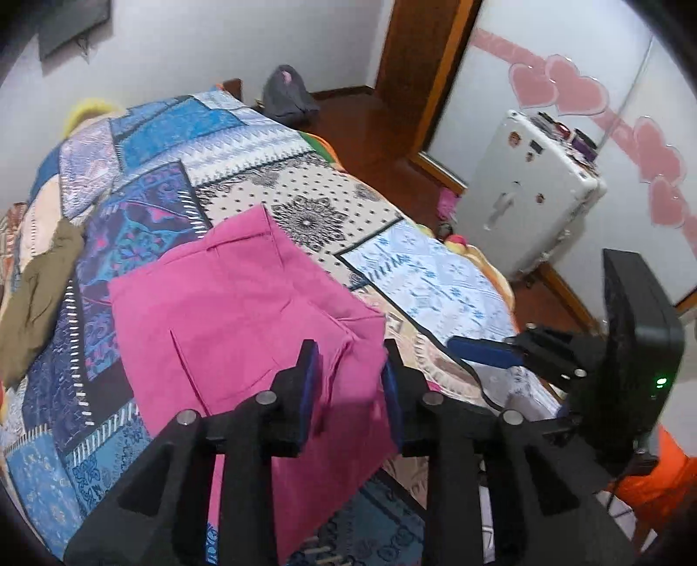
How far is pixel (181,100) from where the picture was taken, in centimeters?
45.6 cm or so.
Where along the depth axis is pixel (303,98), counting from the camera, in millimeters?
That's 1300 mm.
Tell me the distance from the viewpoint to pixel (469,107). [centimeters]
Looks like 93.3 cm.
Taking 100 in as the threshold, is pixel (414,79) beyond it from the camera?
No.
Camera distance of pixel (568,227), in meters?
0.629 m from the camera.
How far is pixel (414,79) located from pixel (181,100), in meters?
Estimated: 1.787 m.
